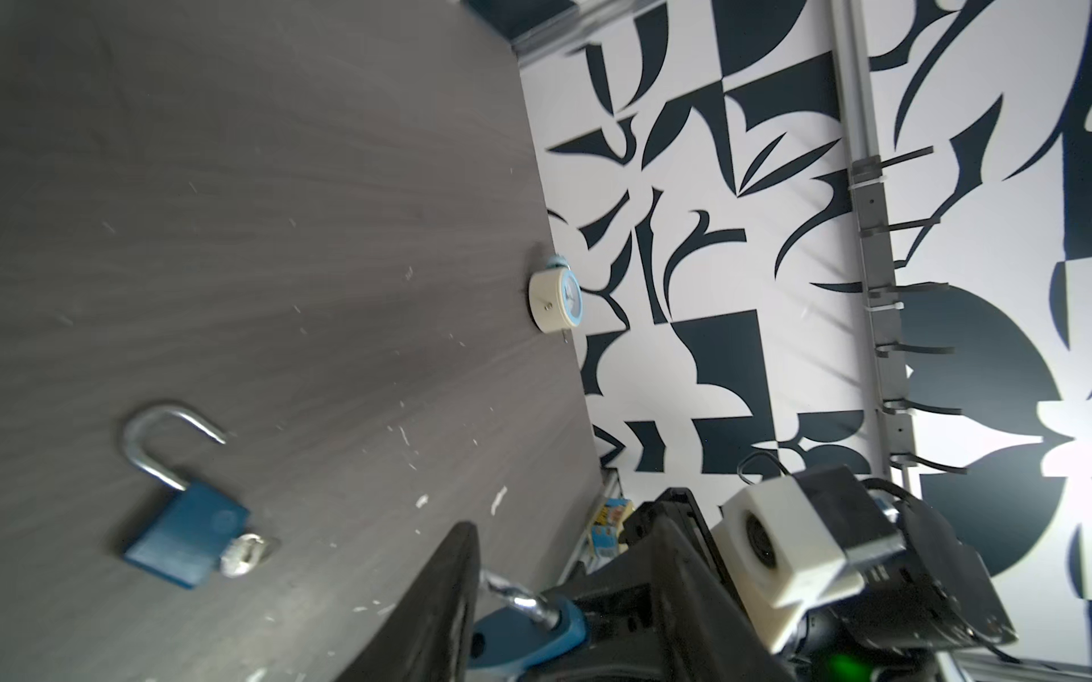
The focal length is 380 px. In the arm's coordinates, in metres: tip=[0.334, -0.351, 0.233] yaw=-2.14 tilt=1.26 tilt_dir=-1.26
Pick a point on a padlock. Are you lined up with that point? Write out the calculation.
Padlock: at (180, 548)
Where the gripper would land if it went straight down: (153, 518)
Offset right in the picture ≈ 0.012 m
Offset up in the picture ≈ -0.013 m
Picture right, in the arm's axes = (cos(yaw), sin(yaw)) = (cos(-2.14), sin(-2.14)) = (-0.539, -0.842)
Picture up, in the arm's axes = (-sin(yaw), cos(yaw)) = (0.842, -0.539)
Move = offset right × picture right + offset up × picture up = 0.012 × (-0.539, -0.842) + (-0.013) × (0.842, -0.539) = (-0.017, -0.003) m
Goal = tip + move = (0.334, -0.351) + (-0.017, -0.003) = (0.317, -0.354) m
Length of the move = √((-0.017)² + (-0.003)²) = 0.017 m
Lined up (within 0.02 m)? 0.017 < 0.02, so yes
